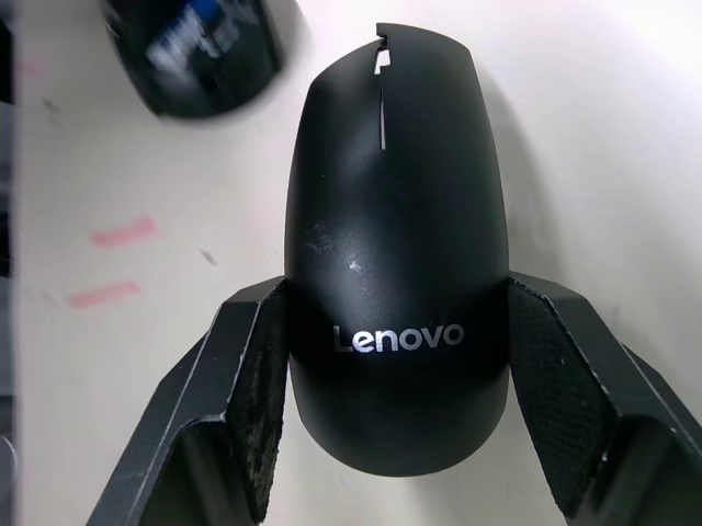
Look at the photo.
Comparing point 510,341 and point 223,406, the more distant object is point 510,341.
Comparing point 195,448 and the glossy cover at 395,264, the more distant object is the glossy cover at 395,264.
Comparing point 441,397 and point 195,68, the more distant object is point 195,68.
